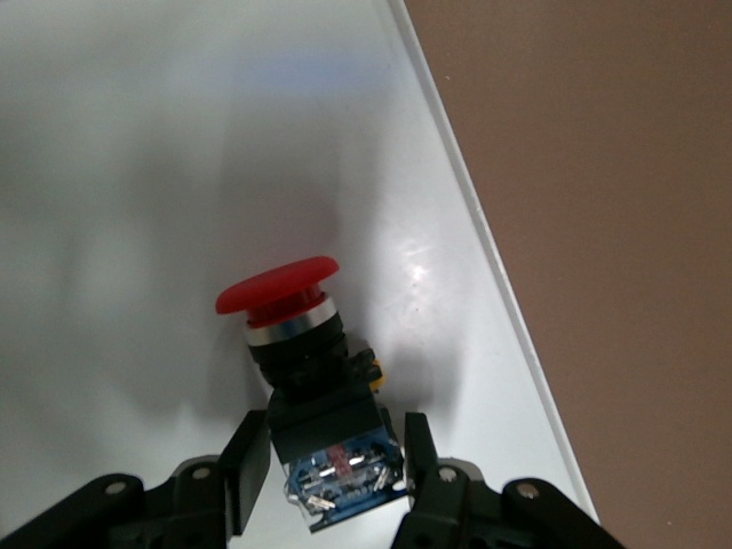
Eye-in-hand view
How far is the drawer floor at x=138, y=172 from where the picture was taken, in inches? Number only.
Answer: 5.9
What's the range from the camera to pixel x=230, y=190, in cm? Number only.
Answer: 15.3
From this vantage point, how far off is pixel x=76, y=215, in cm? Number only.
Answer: 15.0
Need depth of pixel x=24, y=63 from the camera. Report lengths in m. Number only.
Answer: 0.144
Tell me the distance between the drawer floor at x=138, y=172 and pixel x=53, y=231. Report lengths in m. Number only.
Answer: 0.036
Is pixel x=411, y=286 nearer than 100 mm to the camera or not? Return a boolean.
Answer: false
